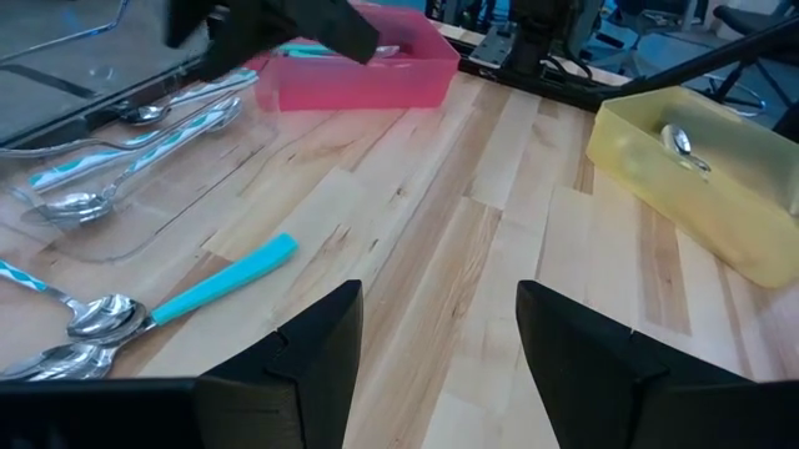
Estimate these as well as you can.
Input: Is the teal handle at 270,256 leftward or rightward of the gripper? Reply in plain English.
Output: Left, I think.
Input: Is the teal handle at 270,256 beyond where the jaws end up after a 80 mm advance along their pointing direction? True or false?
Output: true
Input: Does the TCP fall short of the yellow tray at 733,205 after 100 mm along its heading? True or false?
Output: true
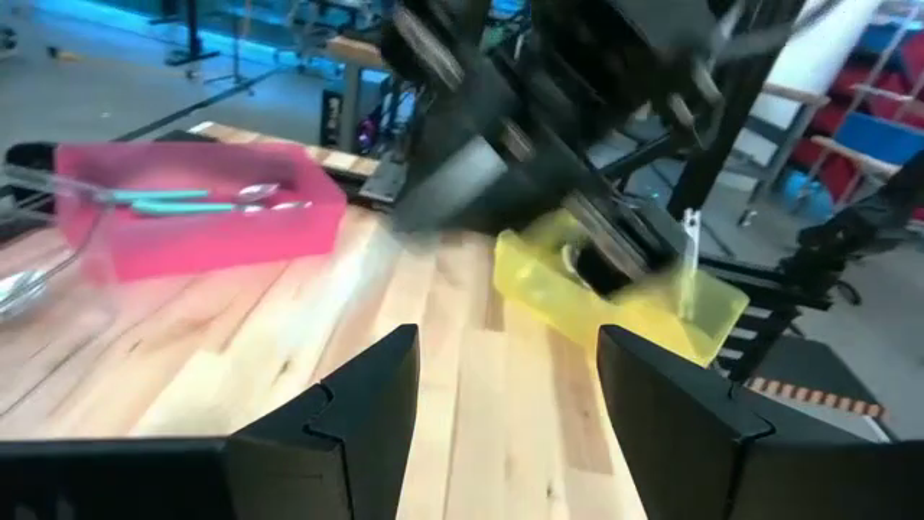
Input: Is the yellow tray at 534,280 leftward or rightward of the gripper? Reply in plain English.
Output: Right, I think.
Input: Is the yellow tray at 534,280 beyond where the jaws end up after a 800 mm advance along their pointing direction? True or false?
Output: false
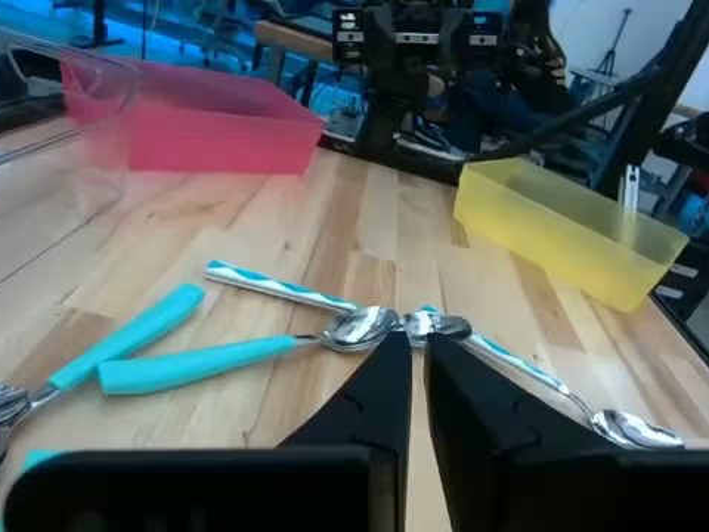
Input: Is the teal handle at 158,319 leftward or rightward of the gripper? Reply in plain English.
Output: Left, I think.
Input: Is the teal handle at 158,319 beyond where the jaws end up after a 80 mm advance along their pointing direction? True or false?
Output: true
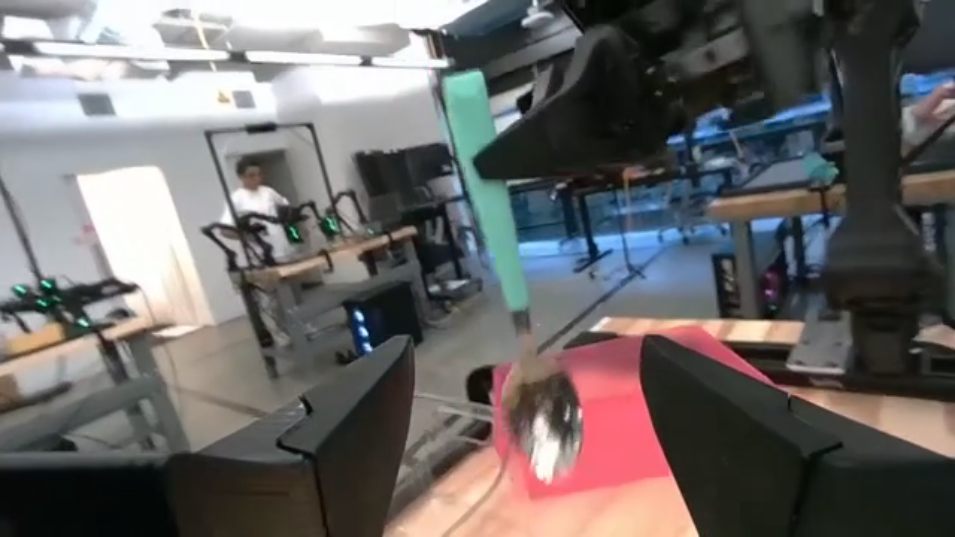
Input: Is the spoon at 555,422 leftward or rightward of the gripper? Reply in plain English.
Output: Right, I think.
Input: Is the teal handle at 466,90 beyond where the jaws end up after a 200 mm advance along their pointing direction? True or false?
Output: false
